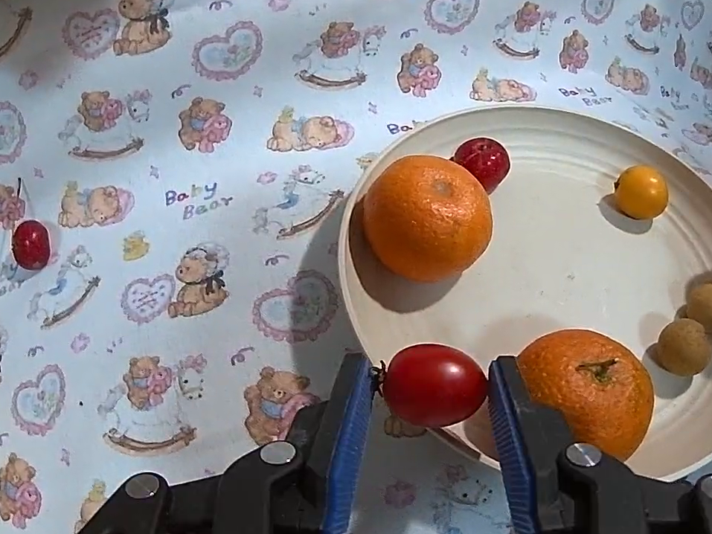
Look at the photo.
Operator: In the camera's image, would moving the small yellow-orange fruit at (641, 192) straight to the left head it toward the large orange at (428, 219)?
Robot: yes
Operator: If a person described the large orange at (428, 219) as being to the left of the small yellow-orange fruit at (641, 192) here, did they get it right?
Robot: yes
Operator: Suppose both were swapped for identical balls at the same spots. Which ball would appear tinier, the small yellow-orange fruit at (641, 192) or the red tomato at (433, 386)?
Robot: the small yellow-orange fruit
